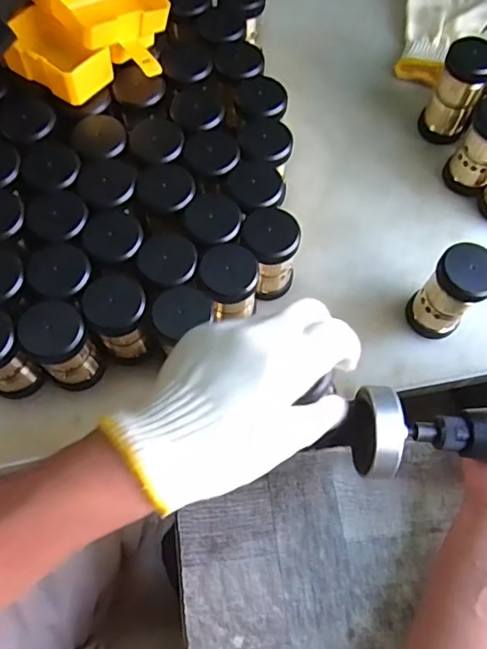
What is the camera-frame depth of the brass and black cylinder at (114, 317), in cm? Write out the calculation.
Edge pixels: (118, 274), (118, 359)
Real span across the line of sight ≈ 6.5 cm
Apparent span = 359 − 274 = 85 px
Focal length ≈ 520 px
Depth = focal length × real span / apparent span = 520 × 6.5 / 85 = 39.8 cm
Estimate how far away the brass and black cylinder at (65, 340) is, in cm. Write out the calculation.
Edge pixels: (38, 302), (79, 390)
Real span across the line of sight ≈ 7.3 cm
Apparent span = √((79 − 38)² + (390 − 302)²) = 97 px
Depth = focal length × real span / apparent span = 520 × 7.3 / 97 = 39.1 cm
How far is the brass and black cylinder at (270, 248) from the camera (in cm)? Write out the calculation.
Edge pixels: (270, 207), (270, 300)
Real span across the line of sight ≈ 7.7 cm
Apparent span = 300 − 207 = 93 px
Depth = focal length × real span / apparent span = 520 × 7.7 / 93 = 43.1 cm
